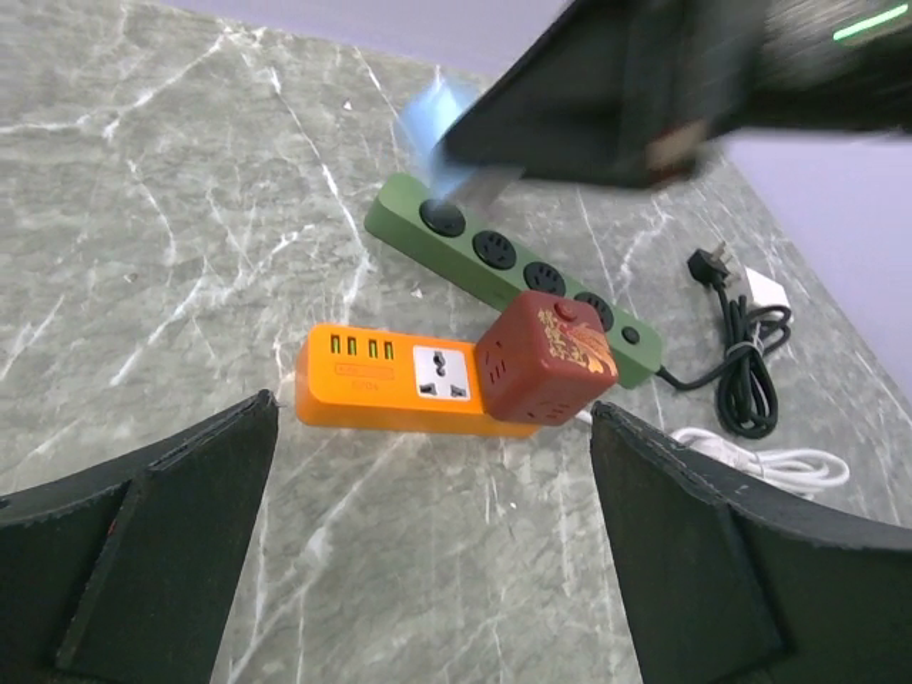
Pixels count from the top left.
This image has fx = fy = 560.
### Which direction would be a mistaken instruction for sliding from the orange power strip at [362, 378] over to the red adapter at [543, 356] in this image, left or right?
left

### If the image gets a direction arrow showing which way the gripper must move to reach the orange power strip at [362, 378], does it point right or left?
left

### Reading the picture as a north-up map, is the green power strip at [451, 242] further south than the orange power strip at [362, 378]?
no

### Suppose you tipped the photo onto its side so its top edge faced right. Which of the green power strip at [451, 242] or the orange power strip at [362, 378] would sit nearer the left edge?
the orange power strip

